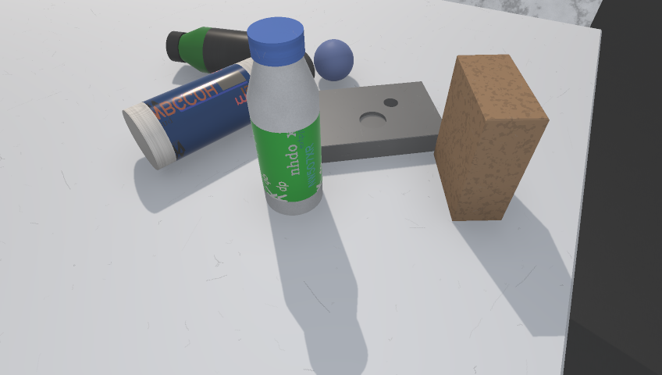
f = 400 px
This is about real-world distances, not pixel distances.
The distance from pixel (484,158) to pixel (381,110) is 12.6 cm.
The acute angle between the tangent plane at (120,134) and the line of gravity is 90°.
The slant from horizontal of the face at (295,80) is 71°.
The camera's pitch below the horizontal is 47°.
